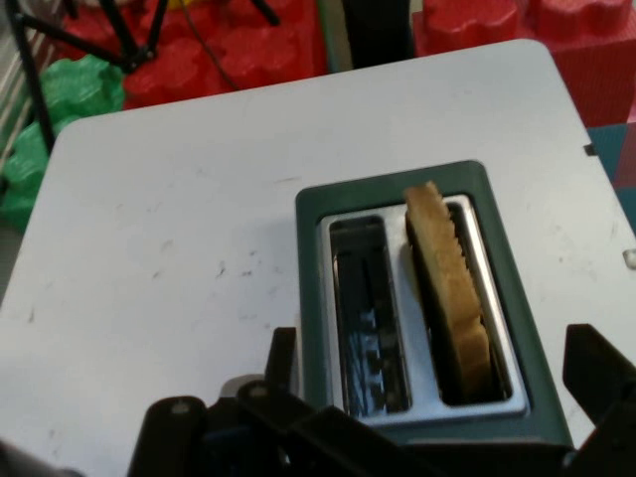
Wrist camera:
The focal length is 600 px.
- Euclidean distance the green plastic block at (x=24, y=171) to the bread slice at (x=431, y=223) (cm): 74.0
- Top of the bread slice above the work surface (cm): 21.3
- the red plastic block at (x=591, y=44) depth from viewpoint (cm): 83.1
